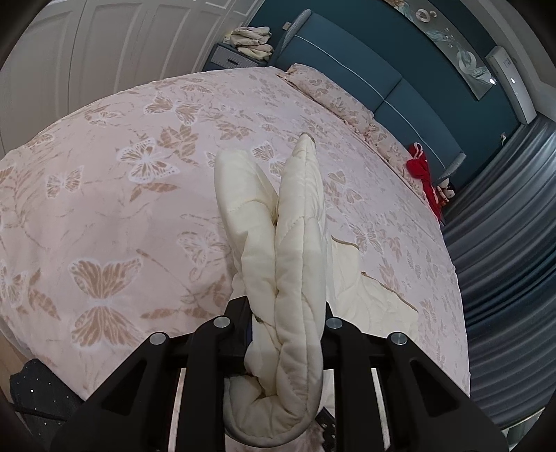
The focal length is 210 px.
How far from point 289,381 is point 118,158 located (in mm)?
391

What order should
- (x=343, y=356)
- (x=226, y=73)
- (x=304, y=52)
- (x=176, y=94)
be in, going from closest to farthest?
1. (x=343, y=356)
2. (x=176, y=94)
3. (x=226, y=73)
4. (x=304, y=52)

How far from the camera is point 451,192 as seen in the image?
5.684ft

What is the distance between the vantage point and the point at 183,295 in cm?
24.1

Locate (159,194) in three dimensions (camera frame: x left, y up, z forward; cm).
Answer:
(18.6, 4.9, 29.7)

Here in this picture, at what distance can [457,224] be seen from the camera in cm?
158.5

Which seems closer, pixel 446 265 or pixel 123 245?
pixel 123 245

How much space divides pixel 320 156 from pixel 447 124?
5.682 feet

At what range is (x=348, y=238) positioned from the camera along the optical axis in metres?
0.506

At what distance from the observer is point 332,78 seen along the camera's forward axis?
4.360 feet

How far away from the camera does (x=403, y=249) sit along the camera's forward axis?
2.217 ft

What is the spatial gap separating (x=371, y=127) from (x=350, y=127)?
169mm

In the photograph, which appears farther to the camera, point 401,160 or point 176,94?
point 401,160

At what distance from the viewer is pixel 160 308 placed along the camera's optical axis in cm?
21.5

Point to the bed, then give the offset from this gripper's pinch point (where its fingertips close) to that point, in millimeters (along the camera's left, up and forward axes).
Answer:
(104,209), offset (243, 58, 97)

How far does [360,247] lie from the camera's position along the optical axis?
0.520 metres

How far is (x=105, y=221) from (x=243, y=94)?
2.223ft

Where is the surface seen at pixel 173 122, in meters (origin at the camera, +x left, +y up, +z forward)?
(0.234, 0.232, 0.401)
